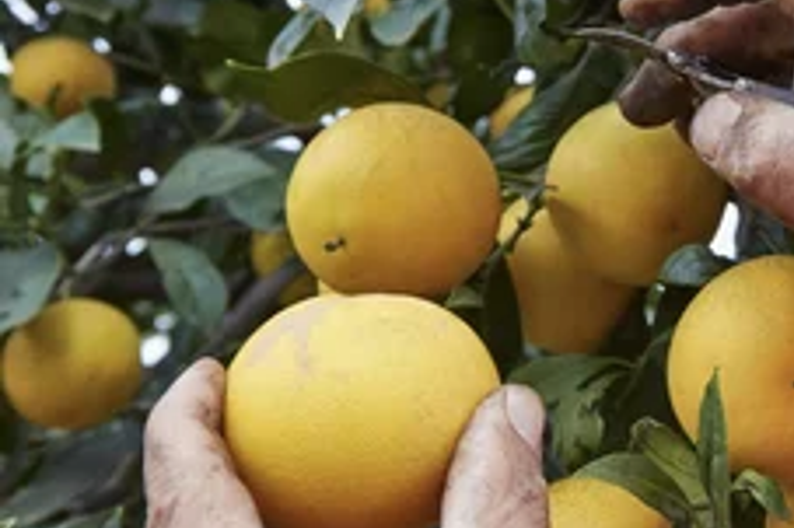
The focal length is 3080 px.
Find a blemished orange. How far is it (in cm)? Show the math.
Pixel: (355, 417)
Edges: (264, 522), (449, 312)
Span in the image = sqrt((449 - 264)^2 + (522 - 312)^2) = 280 px
Physical span ≈ 7.6 cm
Distance from the camera = focal length * physical span / span in the image = 3080 * 7.6 / 280 = 83.6 cm
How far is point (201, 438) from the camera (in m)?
0.84
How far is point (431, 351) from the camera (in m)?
0.85
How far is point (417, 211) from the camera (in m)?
0.94
